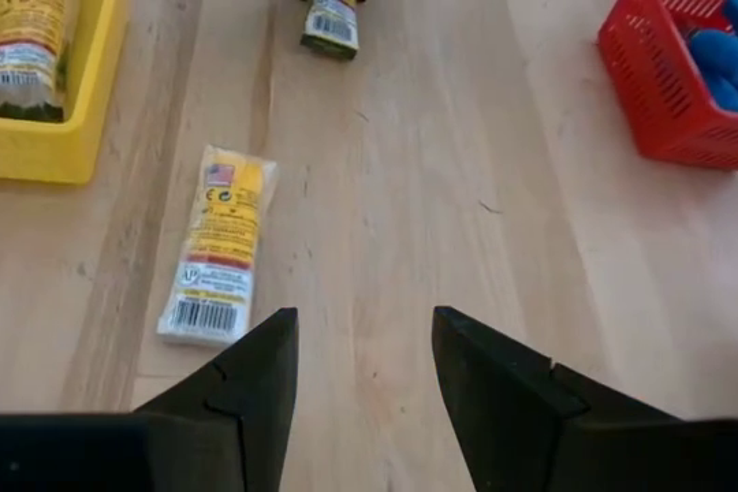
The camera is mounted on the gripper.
Operator question: is the yellow packet at <205, 316> to the gripper's left in this view?

yes

how much further forward from the jaw tips to the yellow packet at <205, 316>

about 6.3 cm

Do you know how far the fingertips are from the red basket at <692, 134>?

about 29.8 cm

